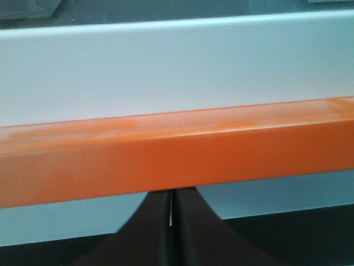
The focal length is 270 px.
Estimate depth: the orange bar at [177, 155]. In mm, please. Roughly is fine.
It's roughly 98 mm from the lens.
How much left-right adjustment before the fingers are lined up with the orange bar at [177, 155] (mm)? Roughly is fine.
Maybe 2 mm to the right.
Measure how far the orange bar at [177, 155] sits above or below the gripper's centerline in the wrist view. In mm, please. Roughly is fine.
Looks like 24 mm up.
